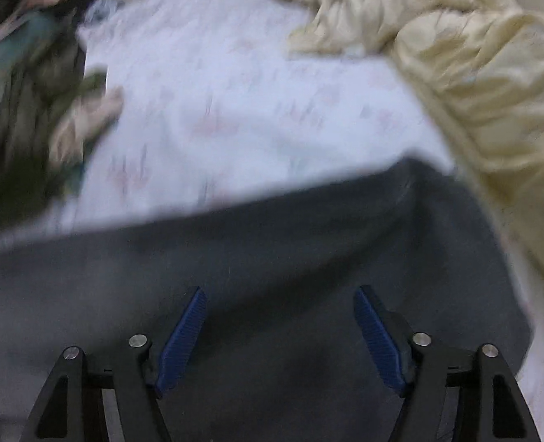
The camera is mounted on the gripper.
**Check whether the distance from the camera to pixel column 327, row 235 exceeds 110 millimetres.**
yes

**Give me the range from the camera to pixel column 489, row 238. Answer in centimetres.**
approximately 16.6 centimetres

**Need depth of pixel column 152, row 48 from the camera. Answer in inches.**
approximately 13.3 inches

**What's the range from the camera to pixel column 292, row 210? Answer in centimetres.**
approximately 18.9 centimetres

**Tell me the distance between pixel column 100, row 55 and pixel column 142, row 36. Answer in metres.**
approximately 0.101 metres

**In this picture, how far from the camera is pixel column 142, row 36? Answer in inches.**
approximately 15.1 inches

